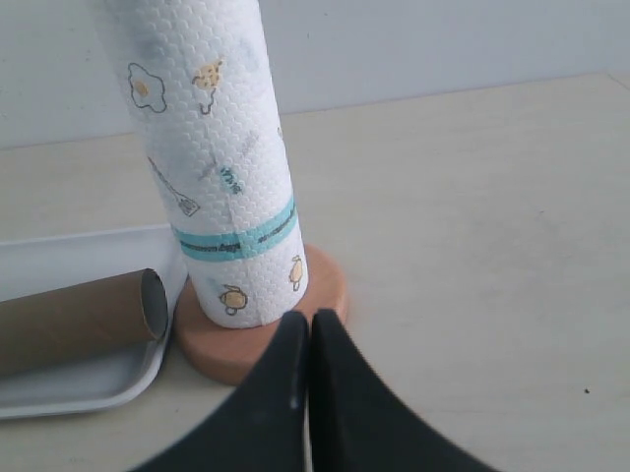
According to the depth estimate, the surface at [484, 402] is 289 mm from the camera.
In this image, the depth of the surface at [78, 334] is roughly 319 mm.
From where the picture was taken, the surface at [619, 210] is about 415 mm away.
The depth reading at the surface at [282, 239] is 292 mm.
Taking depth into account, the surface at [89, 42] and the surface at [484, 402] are 600 mm apart.
